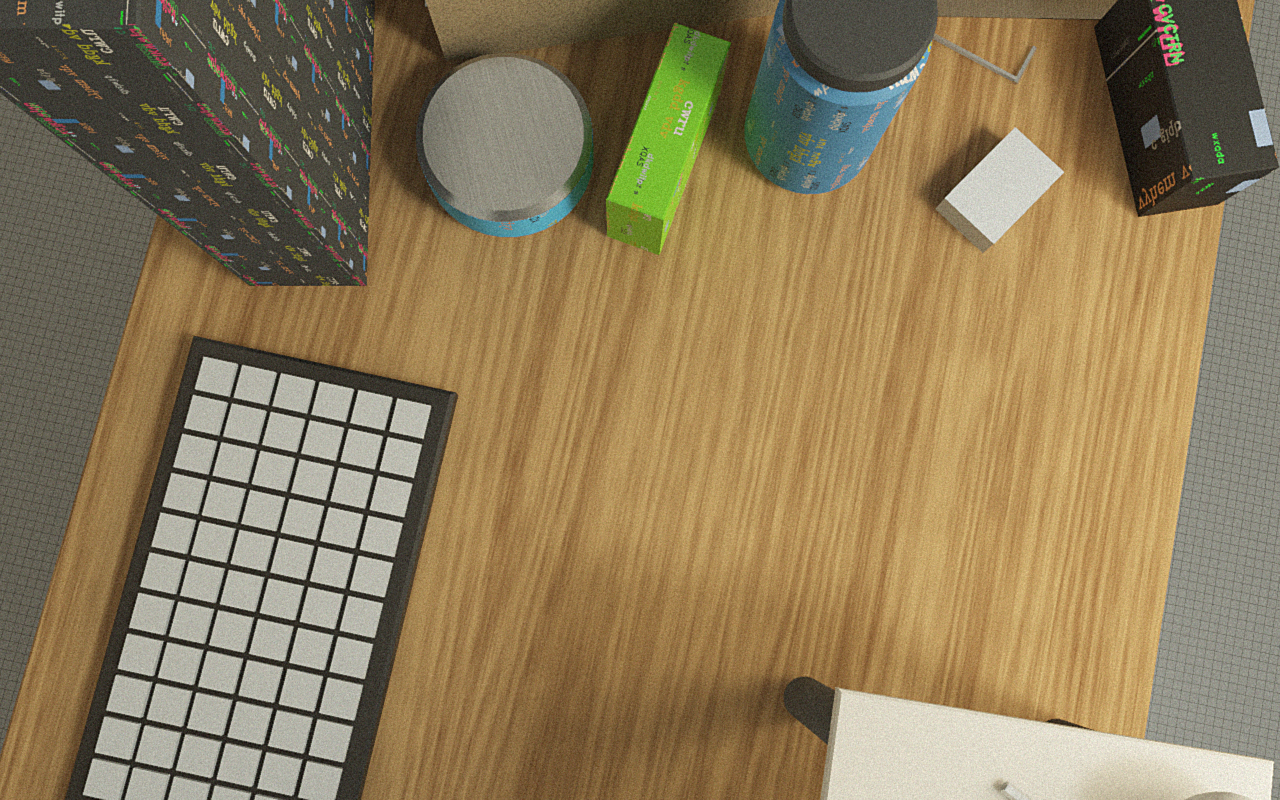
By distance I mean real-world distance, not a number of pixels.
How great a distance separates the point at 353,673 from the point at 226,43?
0.29 m

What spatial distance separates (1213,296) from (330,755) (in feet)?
3.91

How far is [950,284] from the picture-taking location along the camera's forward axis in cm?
58.7

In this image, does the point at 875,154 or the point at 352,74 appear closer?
the point at 352,74

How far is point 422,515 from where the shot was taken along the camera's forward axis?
0.55 m

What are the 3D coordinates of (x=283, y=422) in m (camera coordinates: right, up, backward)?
(-0.169, -0.011, -0.553)

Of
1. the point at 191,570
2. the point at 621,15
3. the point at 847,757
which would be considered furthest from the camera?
the point at 621,15

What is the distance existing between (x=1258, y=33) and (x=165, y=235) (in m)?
1.33

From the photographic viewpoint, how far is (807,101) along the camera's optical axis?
19.04 inches

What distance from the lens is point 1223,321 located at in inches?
53.41

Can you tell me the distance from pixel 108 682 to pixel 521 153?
312 mm

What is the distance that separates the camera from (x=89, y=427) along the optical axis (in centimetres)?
131.5

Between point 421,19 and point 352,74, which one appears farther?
point 421,19

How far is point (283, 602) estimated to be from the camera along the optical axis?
1.776 feet

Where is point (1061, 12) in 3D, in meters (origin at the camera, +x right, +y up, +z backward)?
(0.220, 0.202, -0.608)

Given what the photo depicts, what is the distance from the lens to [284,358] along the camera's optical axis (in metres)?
0.56

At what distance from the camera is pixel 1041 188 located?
57.7 centimetres
